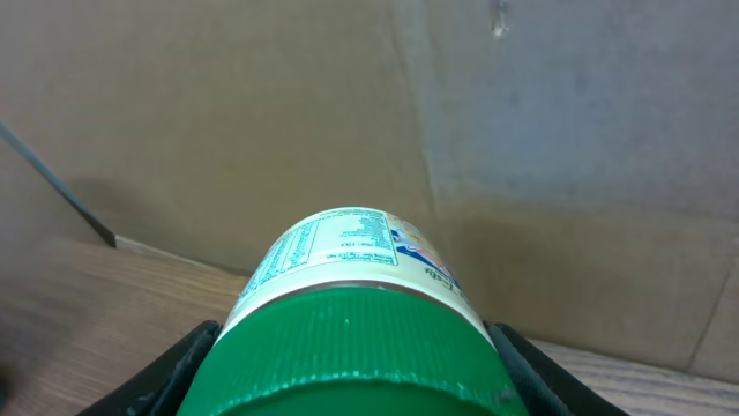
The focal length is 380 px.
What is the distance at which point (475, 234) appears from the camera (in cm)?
24.4

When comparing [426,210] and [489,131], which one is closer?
[489,131]

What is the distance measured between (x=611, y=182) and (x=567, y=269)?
71 mm

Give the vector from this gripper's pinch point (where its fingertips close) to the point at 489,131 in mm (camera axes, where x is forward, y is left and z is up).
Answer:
(95, -63, 73)

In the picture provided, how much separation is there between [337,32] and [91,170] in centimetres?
46.7

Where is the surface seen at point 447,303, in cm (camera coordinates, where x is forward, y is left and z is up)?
(7.5, -1.6, -1.9)

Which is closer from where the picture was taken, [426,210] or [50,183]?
[426,210]

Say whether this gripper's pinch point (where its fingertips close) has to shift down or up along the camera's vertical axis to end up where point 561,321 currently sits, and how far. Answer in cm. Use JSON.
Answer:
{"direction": "down", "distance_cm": 4.6}

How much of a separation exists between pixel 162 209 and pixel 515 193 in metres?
0.426

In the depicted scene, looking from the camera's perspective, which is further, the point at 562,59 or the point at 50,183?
the point at 50,183

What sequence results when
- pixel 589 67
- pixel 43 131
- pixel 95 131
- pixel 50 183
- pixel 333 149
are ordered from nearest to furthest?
pixel 589 67
pixel 333 149
pixel 95 131
pixel 43 131
pixel 50 183

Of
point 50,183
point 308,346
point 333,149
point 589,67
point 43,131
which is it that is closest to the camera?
point 308,346

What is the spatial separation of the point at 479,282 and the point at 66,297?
0.553 metres

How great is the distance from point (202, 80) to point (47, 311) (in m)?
0.452

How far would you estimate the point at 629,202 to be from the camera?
18.2 centimetres

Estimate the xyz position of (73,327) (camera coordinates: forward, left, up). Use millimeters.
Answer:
(453, 358, -148)

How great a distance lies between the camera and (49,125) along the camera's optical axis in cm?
45.5

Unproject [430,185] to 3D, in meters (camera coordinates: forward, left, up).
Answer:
(0.233, -0.040, 0.013)

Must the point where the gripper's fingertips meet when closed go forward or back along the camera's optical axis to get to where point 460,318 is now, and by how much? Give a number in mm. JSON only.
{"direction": "back", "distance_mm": 21}

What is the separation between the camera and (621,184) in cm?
17.7

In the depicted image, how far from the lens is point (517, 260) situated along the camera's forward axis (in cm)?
24.3

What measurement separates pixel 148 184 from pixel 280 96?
0.282m

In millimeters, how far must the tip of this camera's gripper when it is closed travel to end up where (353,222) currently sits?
31

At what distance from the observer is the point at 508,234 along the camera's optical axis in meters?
0.231

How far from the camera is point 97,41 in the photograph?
291 mm

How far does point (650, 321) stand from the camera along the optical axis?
0.226 m

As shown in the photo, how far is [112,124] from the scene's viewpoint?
1.223 feet
